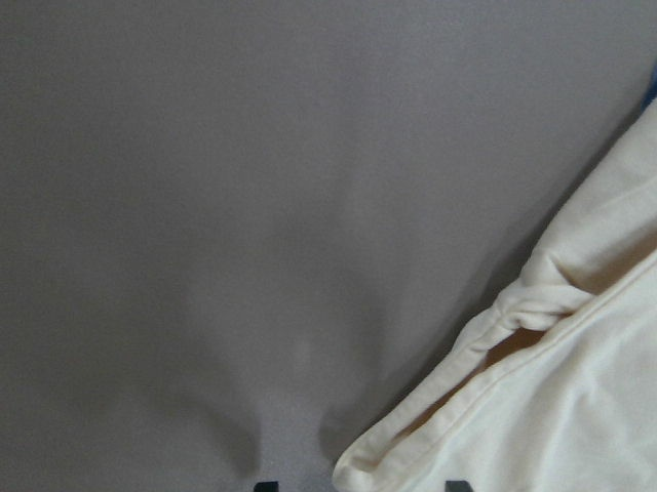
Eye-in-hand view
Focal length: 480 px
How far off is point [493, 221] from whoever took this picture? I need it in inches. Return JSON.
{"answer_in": 6.9}

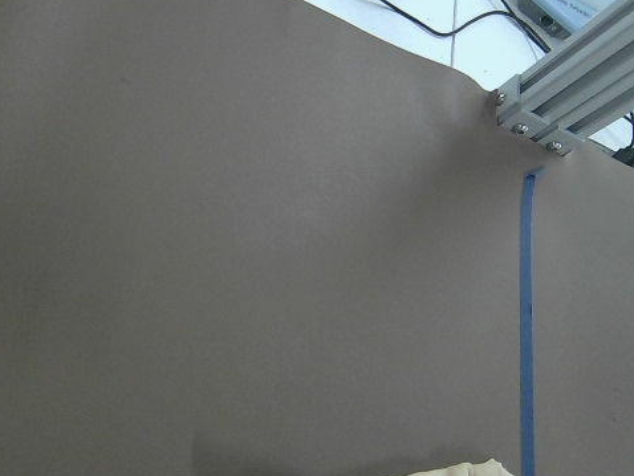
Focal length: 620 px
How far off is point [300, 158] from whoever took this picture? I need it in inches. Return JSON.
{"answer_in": 14.2}

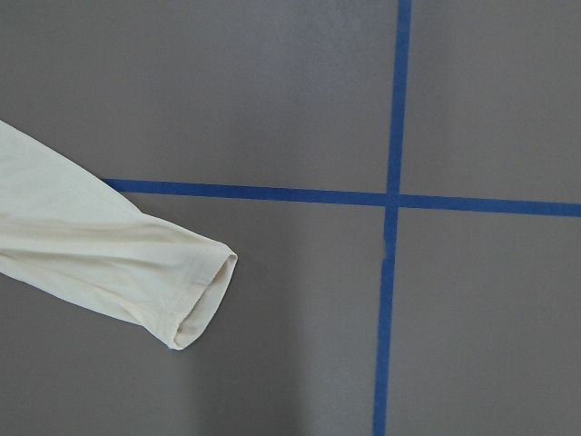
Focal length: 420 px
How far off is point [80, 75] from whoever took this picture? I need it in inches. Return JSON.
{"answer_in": 13.4}

